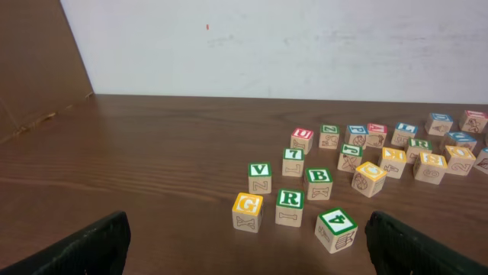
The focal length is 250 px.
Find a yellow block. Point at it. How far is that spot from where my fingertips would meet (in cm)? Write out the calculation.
Where the fingertips would meet: pixel (243, 225), depth ≈ 9.5 cm
Yellow block: pixel (248, 203), depth ≈ 28.4 cm
Forward = object depth - fingertip depth = 28.4 - 9.5 = 18.9 cm
Right of the fingertips ≈ 0.4 cm
Down from the fingertips ≈ 4.1 cm
Total distance = sqrt(forward^2 + right^2 + down^2) = sqrt(18.9^2 + 0.4^2 + 4.1^2) = 19.3 cm
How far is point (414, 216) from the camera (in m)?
0.30
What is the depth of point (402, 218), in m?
0.29
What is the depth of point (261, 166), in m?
0.34
